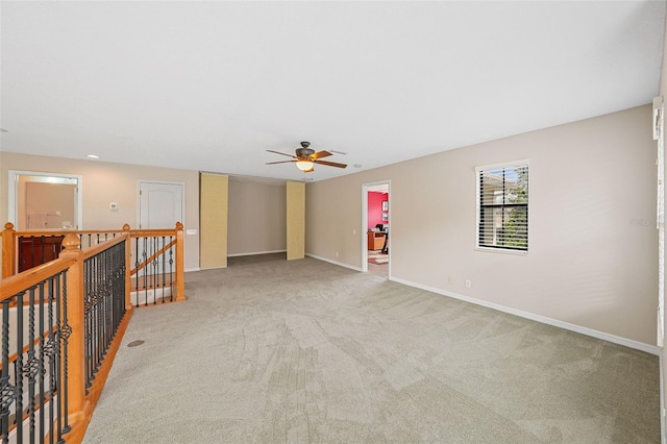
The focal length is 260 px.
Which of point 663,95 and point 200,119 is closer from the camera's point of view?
point 663,95

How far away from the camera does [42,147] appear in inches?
168

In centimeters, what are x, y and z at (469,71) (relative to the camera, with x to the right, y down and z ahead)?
(109, -121, 206)

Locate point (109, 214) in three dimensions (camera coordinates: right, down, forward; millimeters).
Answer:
(-4745, -166, 5430)

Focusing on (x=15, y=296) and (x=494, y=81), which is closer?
(x=15, y=296)

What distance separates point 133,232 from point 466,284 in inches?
214

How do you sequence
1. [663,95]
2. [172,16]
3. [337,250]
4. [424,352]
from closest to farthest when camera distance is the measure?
[172,16], [663,95], [424,352], [337,250]

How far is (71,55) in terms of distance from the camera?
1.88 metres

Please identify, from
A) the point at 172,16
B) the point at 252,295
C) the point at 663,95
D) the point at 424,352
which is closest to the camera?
the point at 172,16

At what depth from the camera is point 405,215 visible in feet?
16.7

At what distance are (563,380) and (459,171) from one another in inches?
117

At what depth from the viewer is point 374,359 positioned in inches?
97.5

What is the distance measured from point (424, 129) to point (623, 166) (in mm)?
2100

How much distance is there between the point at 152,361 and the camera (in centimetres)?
241

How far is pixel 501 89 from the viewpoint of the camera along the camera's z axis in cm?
233

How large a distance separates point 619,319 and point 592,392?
1303 mm

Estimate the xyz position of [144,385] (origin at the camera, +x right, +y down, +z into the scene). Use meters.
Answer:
(-1.54, 1.33, 2.08)

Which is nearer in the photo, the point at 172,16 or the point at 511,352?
the point at 172,16

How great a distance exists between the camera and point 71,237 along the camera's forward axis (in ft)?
5.60

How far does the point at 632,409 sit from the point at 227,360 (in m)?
3.25

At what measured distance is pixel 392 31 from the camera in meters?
1.63

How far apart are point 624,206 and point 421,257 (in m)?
2.65

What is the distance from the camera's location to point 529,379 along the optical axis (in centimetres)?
218
